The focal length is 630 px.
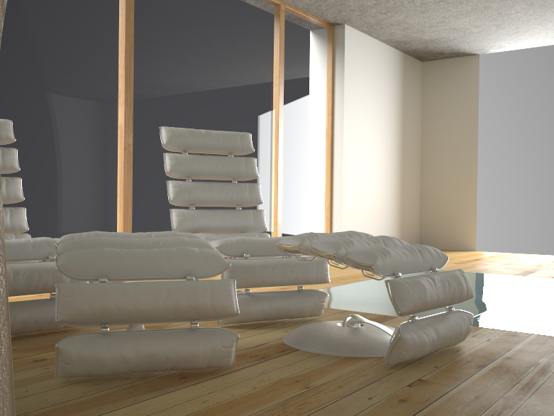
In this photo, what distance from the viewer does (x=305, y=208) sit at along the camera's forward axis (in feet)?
20.7

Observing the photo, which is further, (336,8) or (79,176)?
(336,8)

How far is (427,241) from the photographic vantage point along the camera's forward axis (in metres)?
8.31

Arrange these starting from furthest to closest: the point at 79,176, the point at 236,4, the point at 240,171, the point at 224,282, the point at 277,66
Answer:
1. the point at 277,66
2. the point at 236,4
3. the point at 79,176
4. the point at 240,171
5. the point at 224,282

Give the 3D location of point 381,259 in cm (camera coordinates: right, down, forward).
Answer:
(37, 18, 221)

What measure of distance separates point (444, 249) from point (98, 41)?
548cm

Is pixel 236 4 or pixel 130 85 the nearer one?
pixel 130 85

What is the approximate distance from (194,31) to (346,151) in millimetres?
2370

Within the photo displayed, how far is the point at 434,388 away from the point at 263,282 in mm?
1052

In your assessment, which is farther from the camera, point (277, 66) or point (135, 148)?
point (277, 66)

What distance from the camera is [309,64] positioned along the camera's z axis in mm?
6351

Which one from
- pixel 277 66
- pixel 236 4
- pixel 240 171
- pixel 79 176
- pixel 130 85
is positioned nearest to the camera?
pixel 240 171

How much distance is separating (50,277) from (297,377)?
1.12 m

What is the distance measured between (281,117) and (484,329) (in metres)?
3.47

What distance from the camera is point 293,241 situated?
7.89 feet

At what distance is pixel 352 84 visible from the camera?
6778mm

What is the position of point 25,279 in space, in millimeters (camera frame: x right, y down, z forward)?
(-983, 278, 2416)

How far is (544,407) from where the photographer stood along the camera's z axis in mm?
1748

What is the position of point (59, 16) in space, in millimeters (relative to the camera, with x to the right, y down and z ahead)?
(-1364, -1201, 3910)

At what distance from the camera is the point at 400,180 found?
7.84 metres

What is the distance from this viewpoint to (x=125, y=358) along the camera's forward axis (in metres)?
1.88

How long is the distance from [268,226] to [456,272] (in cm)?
345

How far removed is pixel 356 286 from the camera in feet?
14.1
